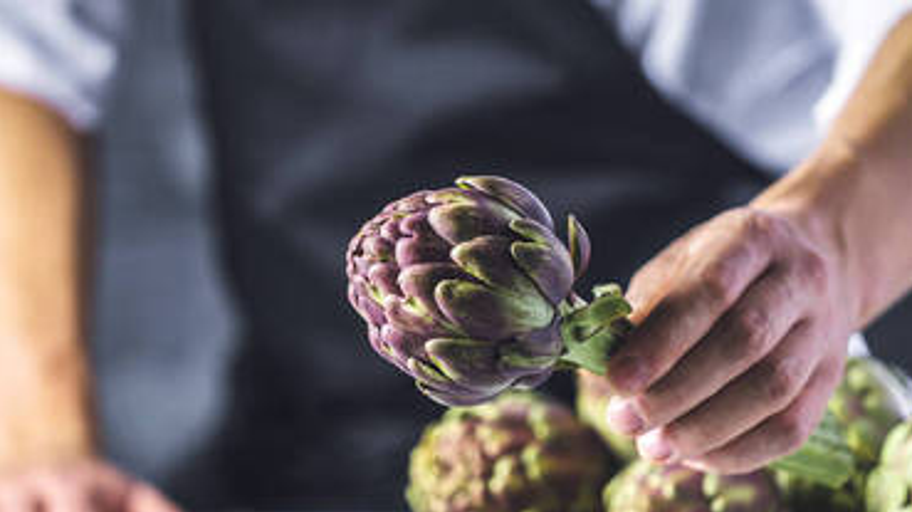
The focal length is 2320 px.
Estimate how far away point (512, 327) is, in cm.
90.8
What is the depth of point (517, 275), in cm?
90.6
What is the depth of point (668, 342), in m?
0.934
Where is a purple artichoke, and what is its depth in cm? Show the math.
Location: (478, 290)
Edges: (349, 253), (619, 332)
Span in pixels = sqrt((619 - 349)**2 + (332 - 253)**2) = 281 px
Actual span ~ 11.0 cm
Distance from the camera = focal length * actual span / span in pixels = 2320 * 11.0 / 281 = 90.8 cm
